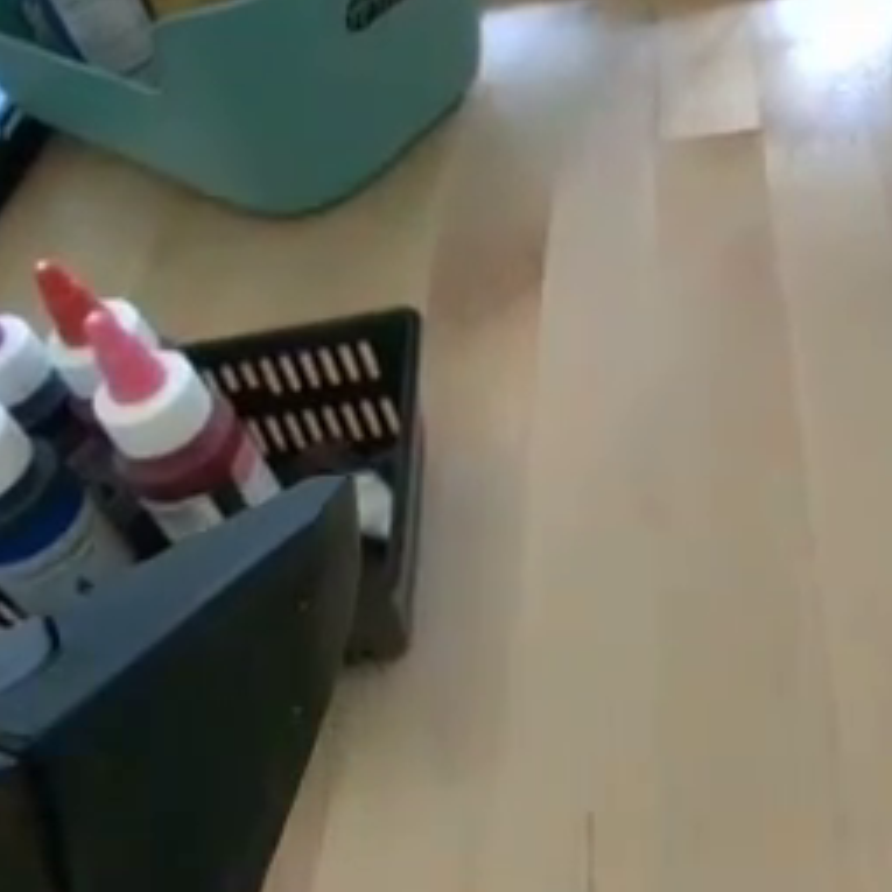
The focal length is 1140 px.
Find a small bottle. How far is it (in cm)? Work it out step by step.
Position in the image: (190, 456)
Edges: (120, 453), (205, 386)
Span in pixels = √((205 - 120)² + (453 - 386)²) = 108 px
Physical span ≈ 2.8 cm
Distance = focal length · physical span / span in pixels = 1140 · 2.8 / 108 = 29.6 cm
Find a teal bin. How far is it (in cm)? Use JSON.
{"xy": [306, 75], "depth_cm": 46.1}
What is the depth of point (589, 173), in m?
0.505
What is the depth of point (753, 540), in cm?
35.0
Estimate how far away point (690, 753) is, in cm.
30.5
